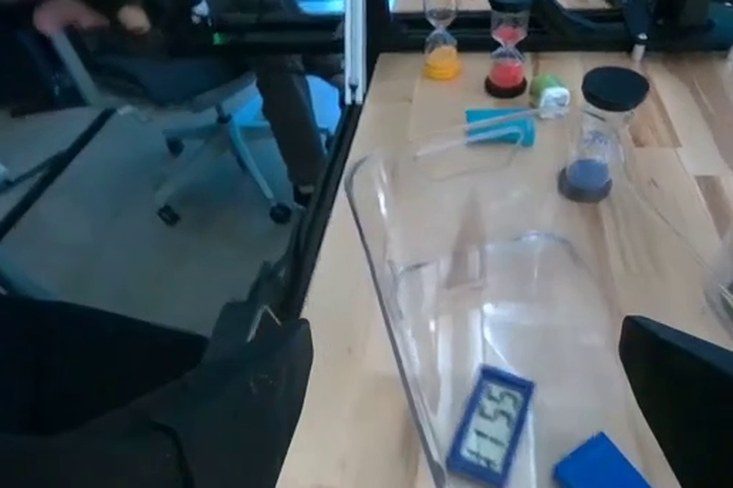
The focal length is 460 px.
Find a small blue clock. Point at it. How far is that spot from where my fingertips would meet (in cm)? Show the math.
Where the fingertips would meet: pixel (477, 334), depth ≈ 10.9 cm
Small blue clock: pixel (487, 434), depth ≈ 25.3 cm
Forward = object depth - fingertip depth = 25.3 - 10.9 = 14.4 cm
Right of the fingertips ≈ 2.0 cm
Down from the fingertips ≈ 8.0 cm
Straight-line distance = sqrt(forward^2 + right^2 + down^2) = sqrt(14.4^2 + 2.0^2 + 8.0^2) = 16.6 cm
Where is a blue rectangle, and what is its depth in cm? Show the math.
Location: (490, 477)
Edges: (473, 480), (510, 374)
Size in the image = sqrt((510 - 473)^2 + (480 - 374)^2) = 112 px
True size ≈ 6.2 cm
Distance from the camera = focal length * true size / size in the image = 460 * 6.2 / 112 = 25.5 cm
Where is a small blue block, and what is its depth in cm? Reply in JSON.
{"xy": [595, 474], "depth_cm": 23.5}
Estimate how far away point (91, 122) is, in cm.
193.5
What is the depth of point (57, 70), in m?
2.01
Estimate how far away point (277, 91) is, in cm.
125.0
